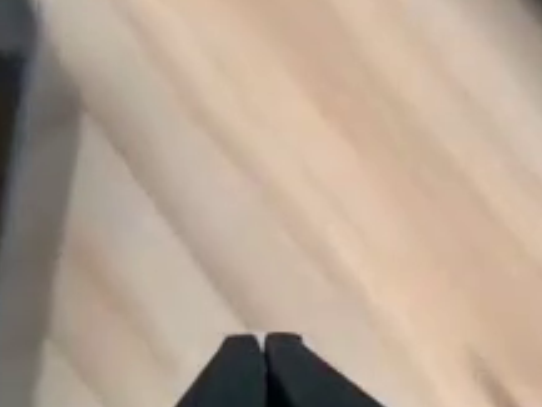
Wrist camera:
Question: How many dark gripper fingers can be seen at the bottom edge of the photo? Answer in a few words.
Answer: two fingers

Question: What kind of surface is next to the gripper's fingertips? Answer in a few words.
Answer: a light wood-grain surface

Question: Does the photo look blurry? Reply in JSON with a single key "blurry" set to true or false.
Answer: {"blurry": true}

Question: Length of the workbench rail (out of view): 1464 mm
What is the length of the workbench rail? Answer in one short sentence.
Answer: The workbench rail is 1464 mm long.

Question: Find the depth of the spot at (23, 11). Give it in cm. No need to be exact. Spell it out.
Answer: twenty-six centimetres

